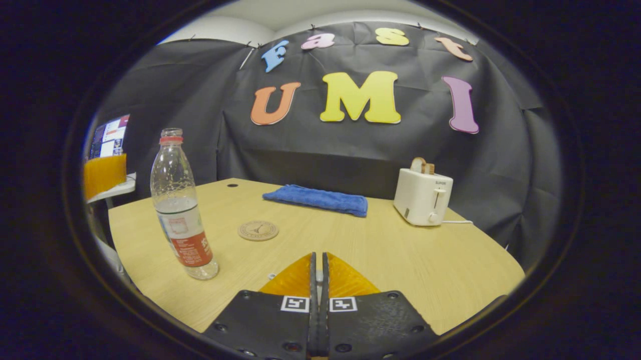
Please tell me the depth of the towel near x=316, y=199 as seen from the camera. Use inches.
19.8 in
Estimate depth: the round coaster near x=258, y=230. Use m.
0.305 m
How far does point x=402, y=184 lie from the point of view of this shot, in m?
0.488 m
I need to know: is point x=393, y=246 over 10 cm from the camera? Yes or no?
yes
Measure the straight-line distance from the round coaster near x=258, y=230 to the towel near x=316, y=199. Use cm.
23.6 cm
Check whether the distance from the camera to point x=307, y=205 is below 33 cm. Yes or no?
no
